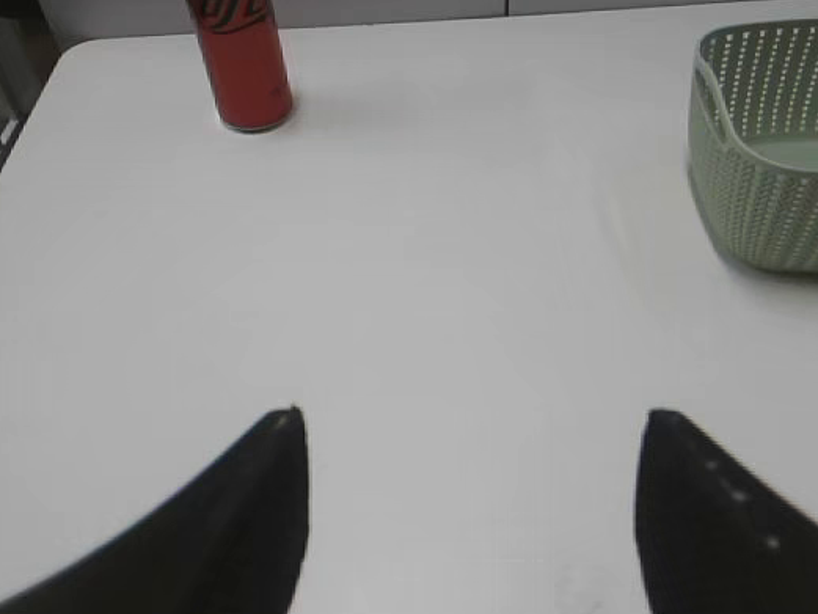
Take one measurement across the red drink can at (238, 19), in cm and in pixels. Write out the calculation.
True size ≈ 5.2 cm
Edges: (197, 30), (273, 11)
Apparent size = √((273 − 197)² + (30 − 11)²) = 78 px
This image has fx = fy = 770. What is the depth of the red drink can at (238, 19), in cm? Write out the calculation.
Distance = focal length × true size / apparent size = 770 × 5.2 / 78 = 51.3 cm
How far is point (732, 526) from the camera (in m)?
0.08
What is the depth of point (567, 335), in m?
0.42
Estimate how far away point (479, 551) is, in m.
0.34
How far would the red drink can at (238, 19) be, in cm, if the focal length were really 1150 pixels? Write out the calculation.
Distance = focal length × true size / apparent size = 1150 × 5.2 / 78 = 76.7 cm
